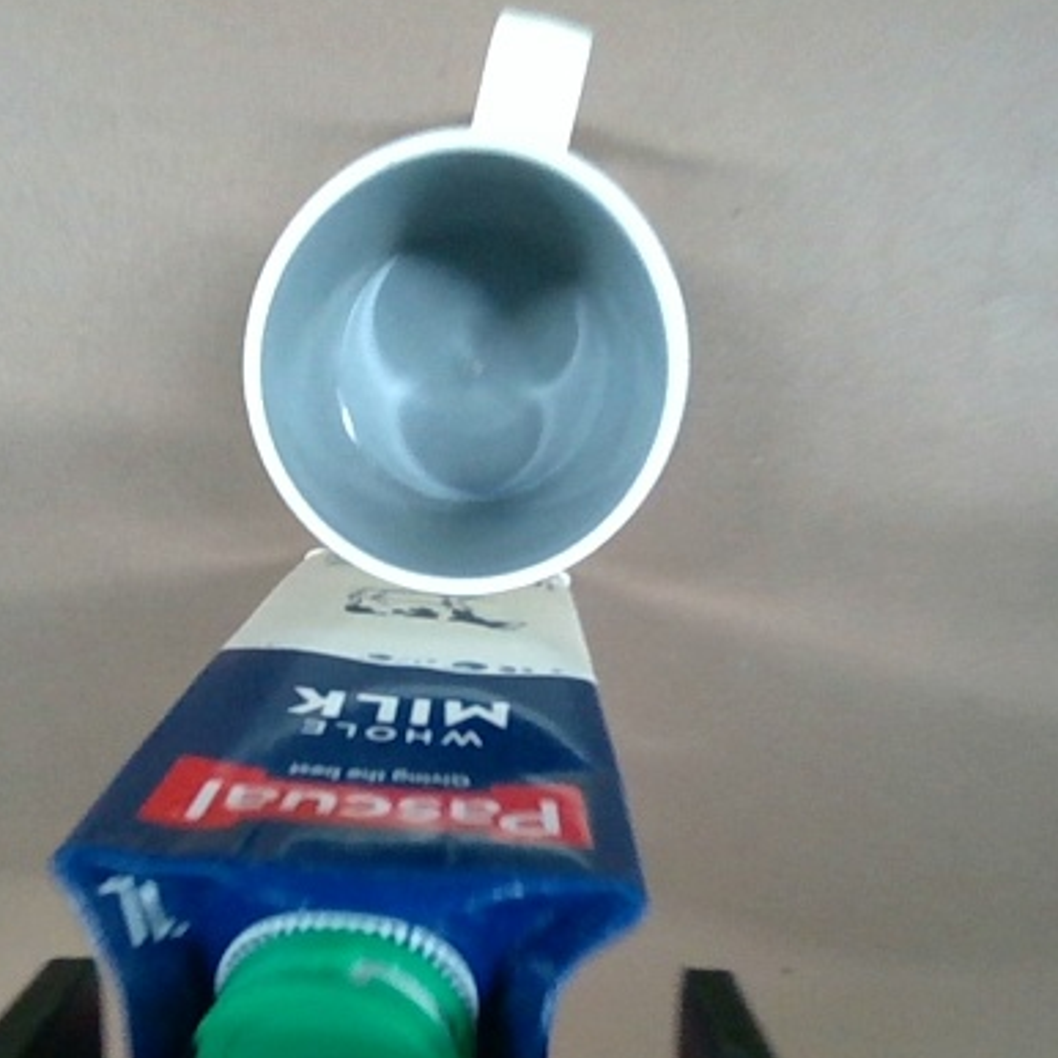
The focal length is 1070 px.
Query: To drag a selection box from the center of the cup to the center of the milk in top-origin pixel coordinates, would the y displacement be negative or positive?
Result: Positive.
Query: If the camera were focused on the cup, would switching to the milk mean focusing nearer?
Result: Yes.
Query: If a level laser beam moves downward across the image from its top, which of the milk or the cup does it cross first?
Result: The cup.
